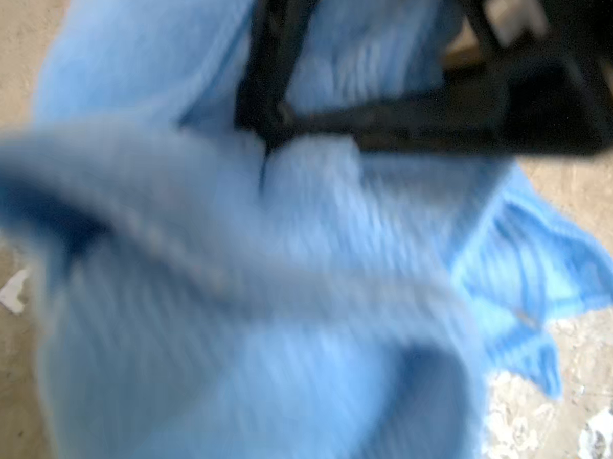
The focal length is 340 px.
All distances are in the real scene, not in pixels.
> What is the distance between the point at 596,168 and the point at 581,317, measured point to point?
5.5 cm
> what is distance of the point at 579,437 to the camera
9.7 cm
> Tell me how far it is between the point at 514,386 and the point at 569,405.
1.8 cm
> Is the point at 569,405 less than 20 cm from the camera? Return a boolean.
true
